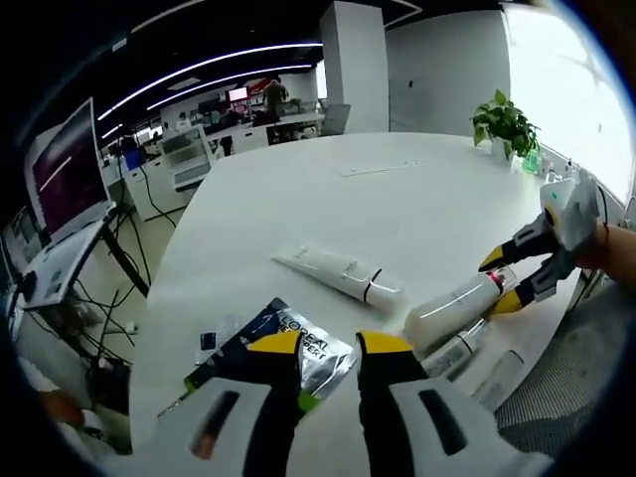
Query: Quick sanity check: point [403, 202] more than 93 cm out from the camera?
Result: no
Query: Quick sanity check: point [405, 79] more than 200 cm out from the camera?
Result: yes
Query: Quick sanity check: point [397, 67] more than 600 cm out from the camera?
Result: no
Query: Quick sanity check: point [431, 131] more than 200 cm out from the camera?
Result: yes
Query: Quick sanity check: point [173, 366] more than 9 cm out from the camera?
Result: yes
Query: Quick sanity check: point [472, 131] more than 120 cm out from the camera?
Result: yes
